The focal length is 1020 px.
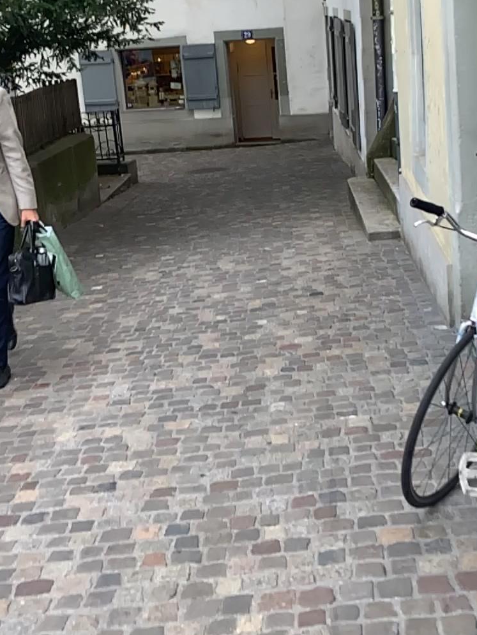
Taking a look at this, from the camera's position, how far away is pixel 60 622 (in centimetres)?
299

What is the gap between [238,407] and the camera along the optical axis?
4582 millimetres

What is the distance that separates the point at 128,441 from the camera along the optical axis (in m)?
4.37

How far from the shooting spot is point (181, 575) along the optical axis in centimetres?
316

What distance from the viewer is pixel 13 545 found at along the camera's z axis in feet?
11.5

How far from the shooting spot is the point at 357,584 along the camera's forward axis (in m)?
2.95

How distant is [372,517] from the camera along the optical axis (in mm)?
3337

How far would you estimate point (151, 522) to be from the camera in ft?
11.6

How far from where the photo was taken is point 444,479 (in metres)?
3.51
